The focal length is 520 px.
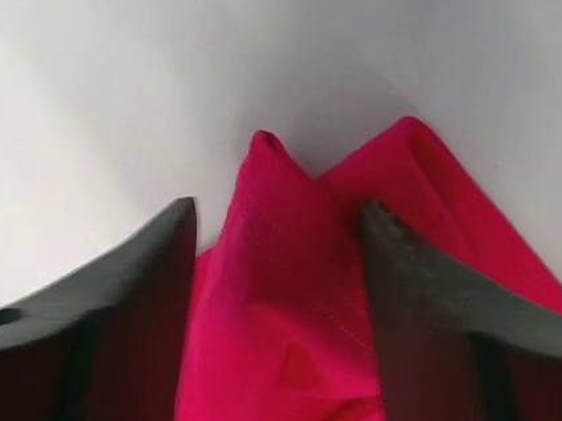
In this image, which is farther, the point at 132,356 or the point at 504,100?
the point at 504,100

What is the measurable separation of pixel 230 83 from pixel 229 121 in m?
0.013

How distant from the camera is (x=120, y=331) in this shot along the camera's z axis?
8.2 cm

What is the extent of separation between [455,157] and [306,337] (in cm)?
7.1

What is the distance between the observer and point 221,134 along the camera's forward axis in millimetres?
171

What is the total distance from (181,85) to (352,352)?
0.346ft

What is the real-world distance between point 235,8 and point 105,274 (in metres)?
0.101

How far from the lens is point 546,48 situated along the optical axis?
13.7 centimetres

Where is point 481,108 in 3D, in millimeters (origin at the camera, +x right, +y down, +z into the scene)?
(59, -31, 145)

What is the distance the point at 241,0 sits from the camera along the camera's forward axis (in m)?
0.156

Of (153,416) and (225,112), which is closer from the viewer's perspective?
(153,416)

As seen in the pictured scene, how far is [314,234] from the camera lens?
0.492 feet

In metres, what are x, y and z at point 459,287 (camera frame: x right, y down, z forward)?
(0.032, 0.013, 0.088)

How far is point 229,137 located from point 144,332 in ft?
0.296

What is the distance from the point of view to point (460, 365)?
0.236 ft

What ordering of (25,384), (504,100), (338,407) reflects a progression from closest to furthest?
(25,384) < (504,100) < (338,407)

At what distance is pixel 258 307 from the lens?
15.2 centimetres

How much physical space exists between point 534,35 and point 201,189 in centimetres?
11.5

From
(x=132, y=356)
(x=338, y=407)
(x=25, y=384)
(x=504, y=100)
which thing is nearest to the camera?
(x=25, y=384)

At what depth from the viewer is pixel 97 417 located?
76 mm

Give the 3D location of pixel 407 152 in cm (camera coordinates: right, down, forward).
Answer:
(3.7, -1.8, 14.6)

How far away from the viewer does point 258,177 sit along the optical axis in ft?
0.486

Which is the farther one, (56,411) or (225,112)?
(225,112)
